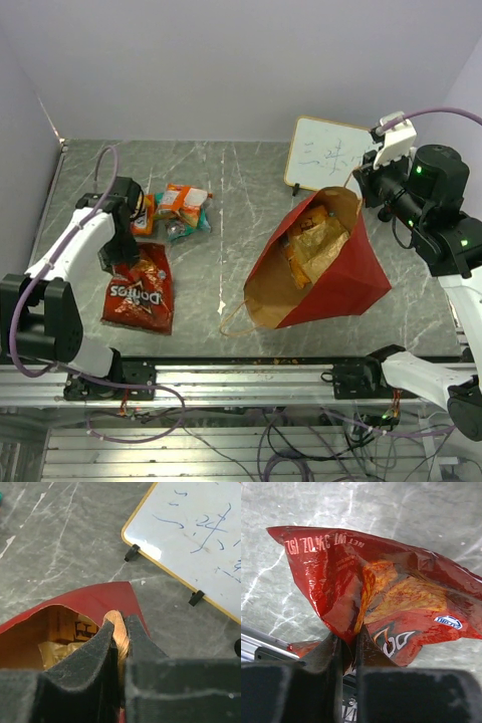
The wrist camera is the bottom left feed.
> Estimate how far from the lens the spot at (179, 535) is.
55.0 centimeters
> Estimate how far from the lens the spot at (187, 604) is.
57.5 centimeters
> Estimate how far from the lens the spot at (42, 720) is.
3.7 centimeters
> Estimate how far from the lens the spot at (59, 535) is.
59.3 centimeters
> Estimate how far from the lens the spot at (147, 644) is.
10.2 centimeters
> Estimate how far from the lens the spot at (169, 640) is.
54.8 centimeters
